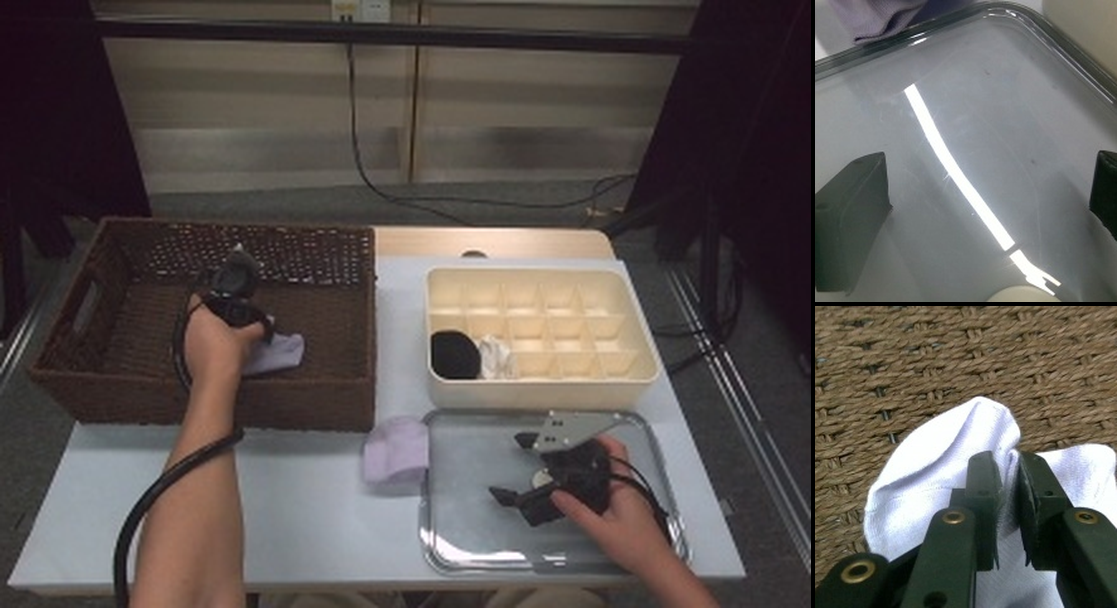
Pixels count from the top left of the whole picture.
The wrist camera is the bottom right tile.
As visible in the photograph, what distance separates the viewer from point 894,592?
0.205 ft

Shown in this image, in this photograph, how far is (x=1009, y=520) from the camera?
9.6cm

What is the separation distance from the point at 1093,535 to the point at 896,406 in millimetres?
96

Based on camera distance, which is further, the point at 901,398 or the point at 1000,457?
the point at 901,398

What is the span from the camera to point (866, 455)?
4.71 inches

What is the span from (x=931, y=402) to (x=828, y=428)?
4.6 centimetres

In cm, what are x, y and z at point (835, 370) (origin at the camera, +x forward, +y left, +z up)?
(12.4, 5.8, 3.9)

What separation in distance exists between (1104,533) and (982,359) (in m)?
0.10

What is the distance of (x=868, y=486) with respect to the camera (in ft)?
0.37

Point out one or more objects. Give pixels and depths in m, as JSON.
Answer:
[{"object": "soft pale lilac cloth", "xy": [931, 488], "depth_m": 0.095}]

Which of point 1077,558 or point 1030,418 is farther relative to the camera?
point 1030,418

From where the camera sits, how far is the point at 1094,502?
0.326 feet

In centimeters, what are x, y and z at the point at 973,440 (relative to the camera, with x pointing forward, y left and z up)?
(10.1, -0.3, 0.6)

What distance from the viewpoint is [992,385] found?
0.13 m

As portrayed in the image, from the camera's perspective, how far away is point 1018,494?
0.316 ft

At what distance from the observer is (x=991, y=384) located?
0.421 feet
